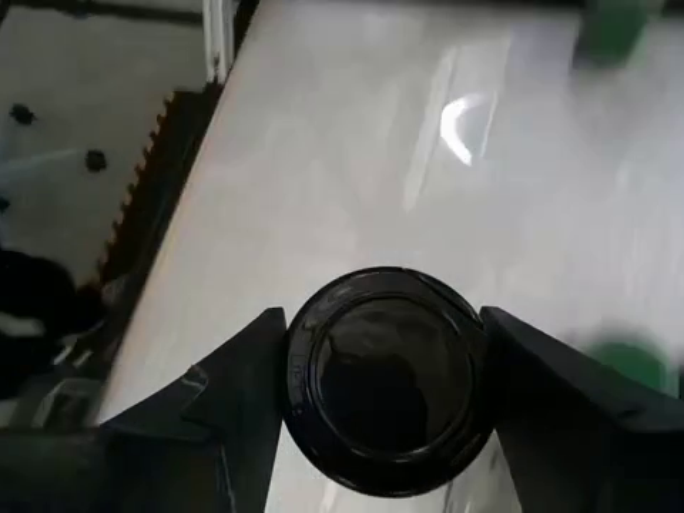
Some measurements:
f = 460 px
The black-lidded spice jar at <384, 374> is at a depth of 9.1 cm.
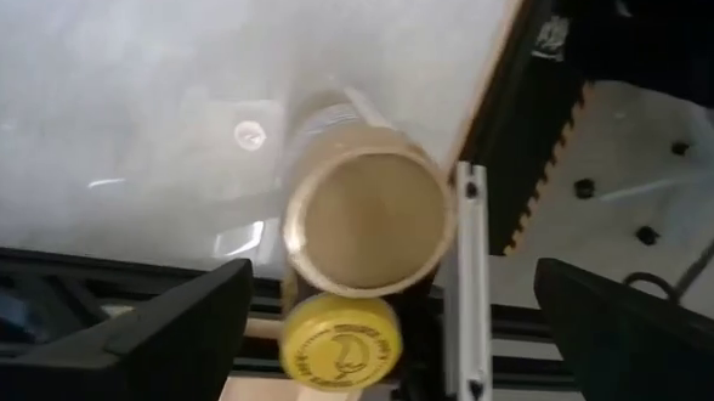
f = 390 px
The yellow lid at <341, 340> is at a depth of 15.2 cm.
